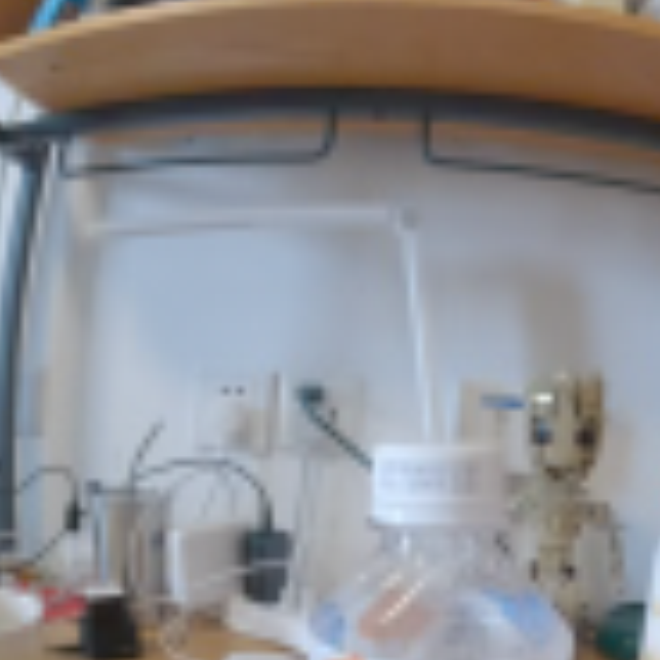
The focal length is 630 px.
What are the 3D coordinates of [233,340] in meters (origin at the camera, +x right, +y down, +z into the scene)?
(-0.104, 0.009, 0.665)

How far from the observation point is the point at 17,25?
54.2 cm

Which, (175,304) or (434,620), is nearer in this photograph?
(434,620)

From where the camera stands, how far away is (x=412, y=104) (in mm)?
539

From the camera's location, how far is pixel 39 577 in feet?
2.005

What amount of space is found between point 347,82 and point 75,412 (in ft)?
1.510

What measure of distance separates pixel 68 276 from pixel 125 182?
12.7 cm

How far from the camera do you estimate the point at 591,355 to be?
611 millimetres

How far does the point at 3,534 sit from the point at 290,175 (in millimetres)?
524

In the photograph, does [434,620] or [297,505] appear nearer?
[434,620]

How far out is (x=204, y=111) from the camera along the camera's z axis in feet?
1.871

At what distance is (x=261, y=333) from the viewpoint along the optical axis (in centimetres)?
66.2

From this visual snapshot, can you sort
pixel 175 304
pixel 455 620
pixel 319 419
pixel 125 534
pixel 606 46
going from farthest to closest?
pixel 175 304
pixel 319 419
pixel 125 534
pixel 606 46
pixel 455 620

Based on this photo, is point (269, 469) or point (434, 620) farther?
point (269, 469)

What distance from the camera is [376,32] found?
454mm

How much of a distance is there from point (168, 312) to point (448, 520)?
0.616 m

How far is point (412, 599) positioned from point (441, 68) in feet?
1.617

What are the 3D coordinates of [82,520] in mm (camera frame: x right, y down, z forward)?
(-286, 198, 646)

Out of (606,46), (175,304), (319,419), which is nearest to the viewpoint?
(606,46)

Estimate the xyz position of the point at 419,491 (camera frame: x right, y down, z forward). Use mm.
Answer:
(15, 27, 102)

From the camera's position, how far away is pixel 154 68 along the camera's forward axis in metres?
0.521

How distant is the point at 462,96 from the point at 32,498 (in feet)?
2.088

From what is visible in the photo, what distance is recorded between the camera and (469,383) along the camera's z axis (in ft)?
1.919
